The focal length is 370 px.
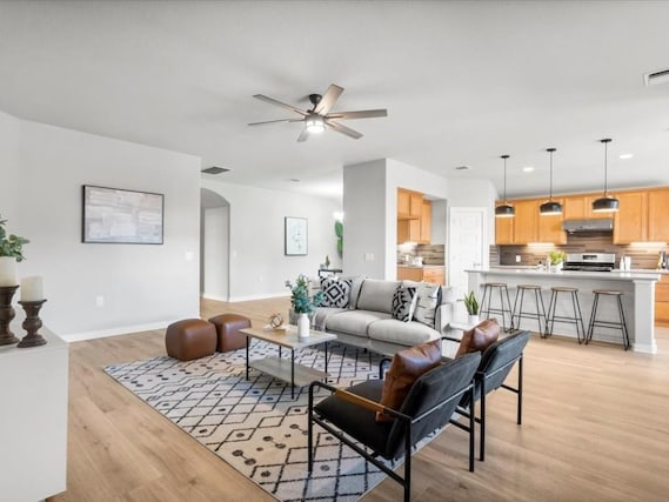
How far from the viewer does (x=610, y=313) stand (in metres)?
5.05

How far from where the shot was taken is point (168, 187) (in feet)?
18.5

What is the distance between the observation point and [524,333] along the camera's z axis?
8.06 feet

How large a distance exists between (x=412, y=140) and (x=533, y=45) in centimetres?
241

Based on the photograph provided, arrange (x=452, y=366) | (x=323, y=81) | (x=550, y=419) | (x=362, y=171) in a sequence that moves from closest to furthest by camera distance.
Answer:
1. (x=452, y=366)
2. (x=550, y=419)
3. (x=323, y=81)
4. (x=362, y=171)

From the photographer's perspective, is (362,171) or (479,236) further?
(479,236)

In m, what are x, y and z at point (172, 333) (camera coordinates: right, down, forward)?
(-1.82, 0.92, 4.07)

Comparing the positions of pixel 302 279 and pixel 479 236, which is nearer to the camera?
pixel 302 279

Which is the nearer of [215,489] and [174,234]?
[215,489]

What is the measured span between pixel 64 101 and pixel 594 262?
9001 millimetres

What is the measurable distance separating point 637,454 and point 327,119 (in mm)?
3431

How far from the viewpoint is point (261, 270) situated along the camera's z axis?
896 centimetres

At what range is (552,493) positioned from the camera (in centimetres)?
192

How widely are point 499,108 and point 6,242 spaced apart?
4.33 meters

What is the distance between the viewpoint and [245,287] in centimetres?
862

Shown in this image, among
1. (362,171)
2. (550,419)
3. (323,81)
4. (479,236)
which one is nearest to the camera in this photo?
(550,419)

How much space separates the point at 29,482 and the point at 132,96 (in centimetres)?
332

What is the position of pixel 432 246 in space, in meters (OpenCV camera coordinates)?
(2.15, -0.10, 8.13)

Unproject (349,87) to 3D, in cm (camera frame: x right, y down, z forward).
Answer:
(14, -150, 336)

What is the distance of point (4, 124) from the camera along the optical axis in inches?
160

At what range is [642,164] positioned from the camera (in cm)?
661

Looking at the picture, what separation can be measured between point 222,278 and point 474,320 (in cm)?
610

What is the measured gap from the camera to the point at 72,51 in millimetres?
2772
